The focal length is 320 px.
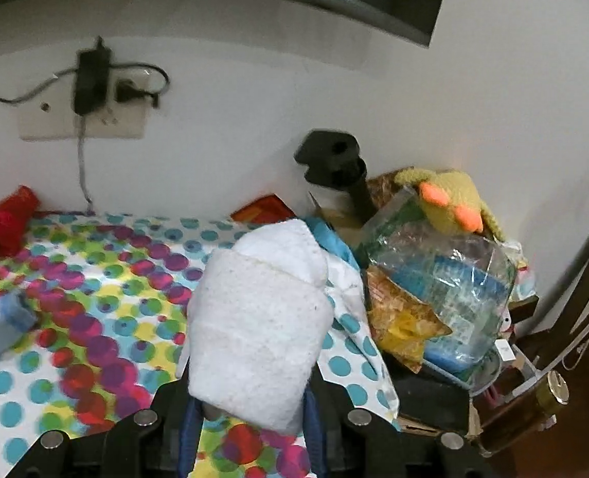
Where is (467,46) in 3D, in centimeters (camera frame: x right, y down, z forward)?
(27.7, -30.5, 37.1)

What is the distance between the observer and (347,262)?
15.70 inches

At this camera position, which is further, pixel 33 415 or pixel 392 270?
pixel 392 270

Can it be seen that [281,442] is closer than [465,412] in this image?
Yes

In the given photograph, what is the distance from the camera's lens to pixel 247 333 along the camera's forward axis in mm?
90

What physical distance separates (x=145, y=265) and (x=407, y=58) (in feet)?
1.430

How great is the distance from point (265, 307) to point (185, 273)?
270 mm

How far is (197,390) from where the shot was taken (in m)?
0.083

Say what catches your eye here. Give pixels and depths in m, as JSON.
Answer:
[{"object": "yellow plush duck", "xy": [453, 205], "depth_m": 0.370}, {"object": "black stand", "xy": [335, 159], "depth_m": 0.348}, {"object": "rolled white sock", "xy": [258, 324], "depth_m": 0.092}]

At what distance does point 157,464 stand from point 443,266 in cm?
41.9

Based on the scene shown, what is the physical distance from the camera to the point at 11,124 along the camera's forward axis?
0.260 m

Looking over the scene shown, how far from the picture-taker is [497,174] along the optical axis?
1.809 ft

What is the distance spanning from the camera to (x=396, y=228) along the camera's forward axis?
0.416 metres

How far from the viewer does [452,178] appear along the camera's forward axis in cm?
40.6

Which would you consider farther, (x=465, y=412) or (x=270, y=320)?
(x=465, y=412)

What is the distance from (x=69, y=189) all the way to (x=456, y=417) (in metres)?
0.606

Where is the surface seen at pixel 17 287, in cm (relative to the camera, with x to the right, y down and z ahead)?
(-29.5, 4.3, 24.0)

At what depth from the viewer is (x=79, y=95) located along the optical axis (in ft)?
0.800
